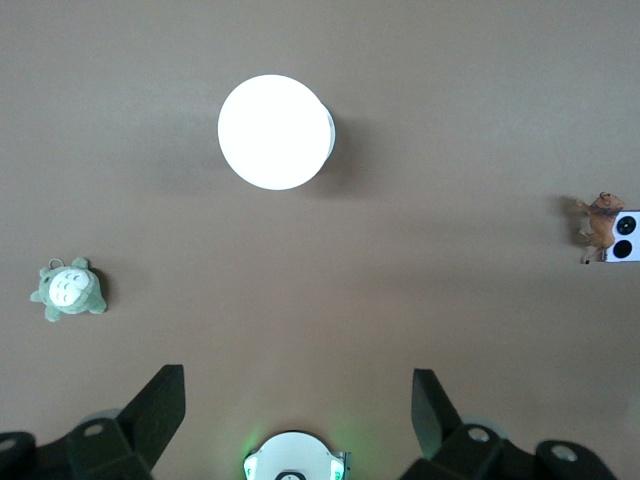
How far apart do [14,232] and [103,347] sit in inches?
9.69

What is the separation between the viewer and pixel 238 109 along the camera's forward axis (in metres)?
0.386

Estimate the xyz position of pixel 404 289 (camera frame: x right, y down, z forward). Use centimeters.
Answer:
(14.1, 7.8, 67.0)

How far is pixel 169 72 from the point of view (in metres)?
0.593

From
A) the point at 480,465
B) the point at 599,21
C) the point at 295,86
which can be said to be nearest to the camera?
the point at 480,465

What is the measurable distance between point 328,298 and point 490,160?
13.81 inches

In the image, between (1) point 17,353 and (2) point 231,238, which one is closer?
(2) point 231,238

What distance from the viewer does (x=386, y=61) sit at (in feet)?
1.930

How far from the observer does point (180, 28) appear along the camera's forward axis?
1.901 ft

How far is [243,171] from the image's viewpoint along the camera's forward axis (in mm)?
395

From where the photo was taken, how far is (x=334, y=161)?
0.622 metres

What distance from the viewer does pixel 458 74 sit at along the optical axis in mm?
592

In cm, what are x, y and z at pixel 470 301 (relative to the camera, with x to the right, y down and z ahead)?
(25.7, 10.0, 67.5)

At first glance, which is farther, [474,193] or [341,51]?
[474,193]

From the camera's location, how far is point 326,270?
663mm

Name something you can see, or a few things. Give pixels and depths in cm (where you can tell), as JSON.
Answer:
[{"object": "lion statue", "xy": [599, 227], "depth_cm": 60.2}, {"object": "phone", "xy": [626, 235]}, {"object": "grey-green plush", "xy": [68, 290], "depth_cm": 61.2}, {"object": "white disc", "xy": [275, 131], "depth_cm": 39.3}]

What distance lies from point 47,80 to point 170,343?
0.470 metres

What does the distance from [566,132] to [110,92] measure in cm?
72.2
